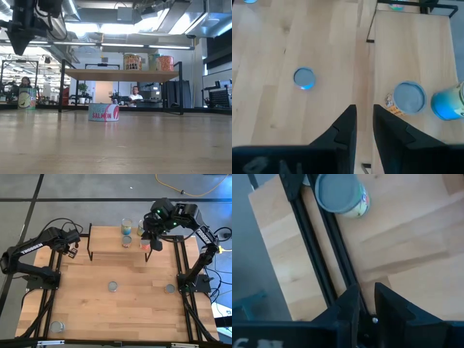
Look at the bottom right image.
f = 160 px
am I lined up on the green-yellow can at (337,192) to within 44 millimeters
No
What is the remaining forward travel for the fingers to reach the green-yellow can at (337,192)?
Roughly 14 centimeters ahead of the tips.
